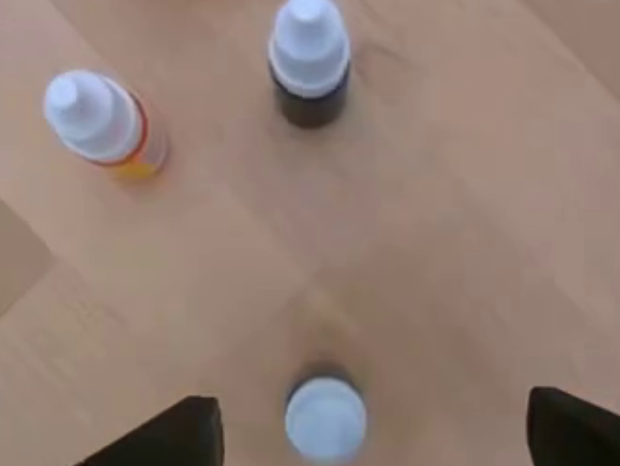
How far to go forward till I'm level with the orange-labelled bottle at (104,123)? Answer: Roughly 3.1 centimeters.
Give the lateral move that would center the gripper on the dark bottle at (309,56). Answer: Left: 1.3 centimeters.
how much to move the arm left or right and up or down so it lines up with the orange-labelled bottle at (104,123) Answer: Left: 5.5 centimeters, up: 4.8 centimeters.
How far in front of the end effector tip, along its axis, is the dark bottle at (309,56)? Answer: Roughly 3.7 centimeters.
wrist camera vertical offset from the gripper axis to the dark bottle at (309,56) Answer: Up: 6.1 centimeters.
